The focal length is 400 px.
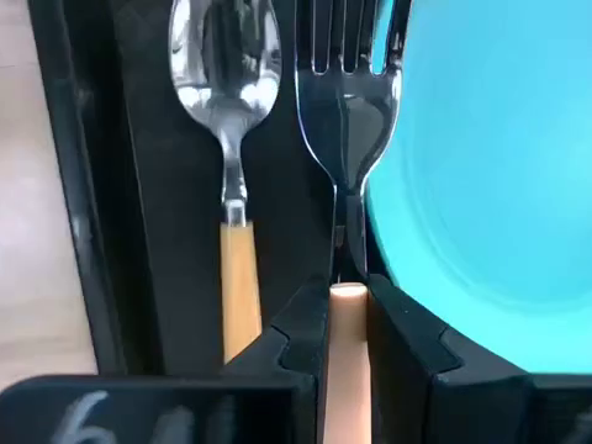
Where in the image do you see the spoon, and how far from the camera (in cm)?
[230,147], 16.2 cm

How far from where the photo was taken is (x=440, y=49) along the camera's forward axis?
0.167 m

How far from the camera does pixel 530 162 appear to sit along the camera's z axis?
7.54 inches

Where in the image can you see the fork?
(347, 111)

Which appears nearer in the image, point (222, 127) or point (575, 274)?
point (222, 127)

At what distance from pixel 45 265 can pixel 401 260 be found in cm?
14.4

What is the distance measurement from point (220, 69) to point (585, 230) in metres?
0.201

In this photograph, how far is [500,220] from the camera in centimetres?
19.3

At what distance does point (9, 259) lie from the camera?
0.162 m

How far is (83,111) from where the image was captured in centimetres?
14.2

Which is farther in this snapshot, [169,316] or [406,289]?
[169,316]

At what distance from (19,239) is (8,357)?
0.050 m

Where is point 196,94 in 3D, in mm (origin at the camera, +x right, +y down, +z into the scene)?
(-38, -49, 154)

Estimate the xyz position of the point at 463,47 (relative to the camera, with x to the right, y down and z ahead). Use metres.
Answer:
(0.073, -0.076, 0.170)

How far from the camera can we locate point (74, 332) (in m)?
0.172

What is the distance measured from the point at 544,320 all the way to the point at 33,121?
0.254 metres

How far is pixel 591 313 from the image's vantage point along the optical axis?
21.1 centimetres

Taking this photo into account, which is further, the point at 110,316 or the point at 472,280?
the point at 472,280

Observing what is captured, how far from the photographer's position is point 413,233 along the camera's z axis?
0.566ft
